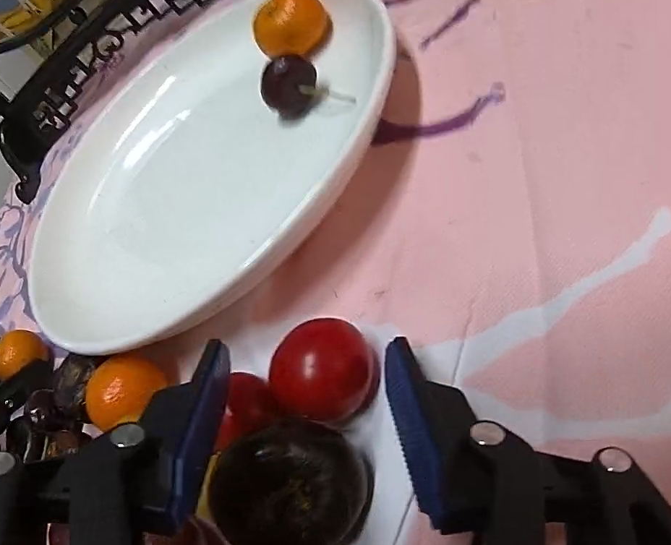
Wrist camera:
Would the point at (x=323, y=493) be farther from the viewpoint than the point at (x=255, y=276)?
No.

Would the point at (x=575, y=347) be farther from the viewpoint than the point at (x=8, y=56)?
No.

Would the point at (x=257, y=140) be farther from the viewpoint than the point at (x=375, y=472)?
Yes.

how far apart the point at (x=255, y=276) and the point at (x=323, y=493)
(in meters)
0.075

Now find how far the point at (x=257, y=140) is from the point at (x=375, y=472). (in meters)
0.171

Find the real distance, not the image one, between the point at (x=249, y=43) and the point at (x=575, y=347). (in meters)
0.274

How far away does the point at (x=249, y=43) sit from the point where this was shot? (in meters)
0.274

